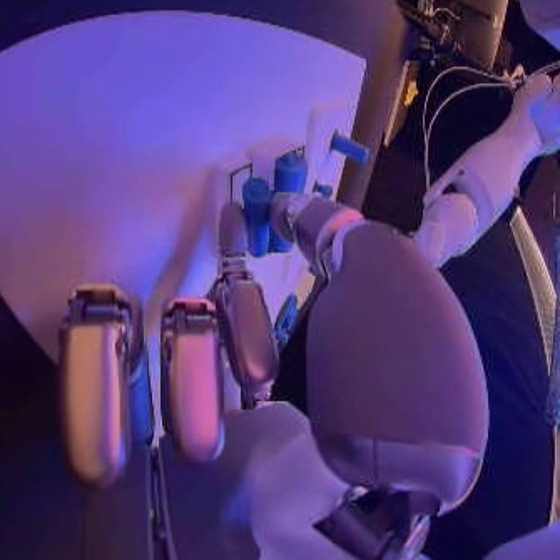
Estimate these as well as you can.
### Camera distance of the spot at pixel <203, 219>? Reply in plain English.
Looking through the camera, the spot at pixel <203, 219> is about 128 mm away.

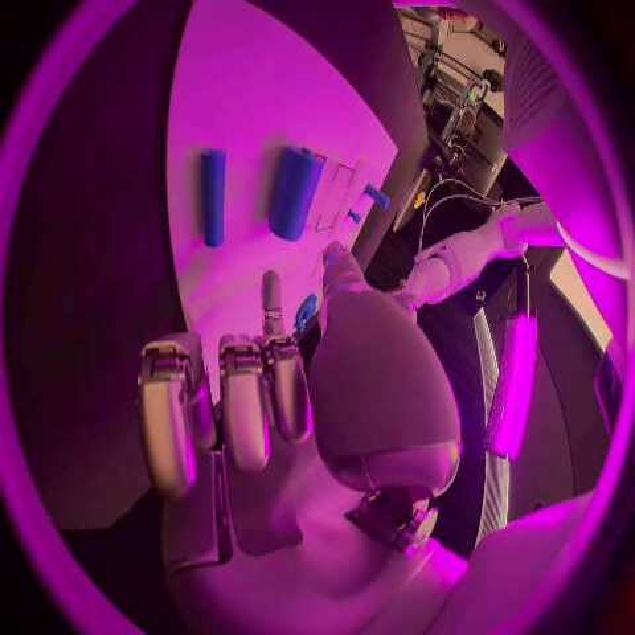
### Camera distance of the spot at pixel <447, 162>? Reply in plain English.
Looking through the camera, the spot at pixel <447, 162> is about 440 mm away.

